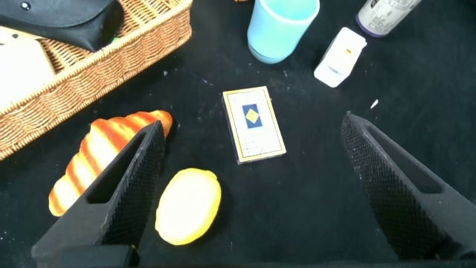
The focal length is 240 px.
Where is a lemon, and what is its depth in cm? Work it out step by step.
Position in the image: (189, 203)
Edge pixels: (169, 243), (206, 170)
Span in pixels = sqrt((206 - 169)**2 + (243 - 170)**2) = 82 px
Physical span ~ 7.7 cm
Depth = focal length * physical span / span in pixels = 240 * 7.7 / 82 = 22.5 cm
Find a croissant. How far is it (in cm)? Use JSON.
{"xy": [111, 133], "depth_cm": 24.7}
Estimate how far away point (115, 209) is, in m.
0.070
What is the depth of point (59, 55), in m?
0.312
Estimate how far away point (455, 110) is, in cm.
39.6
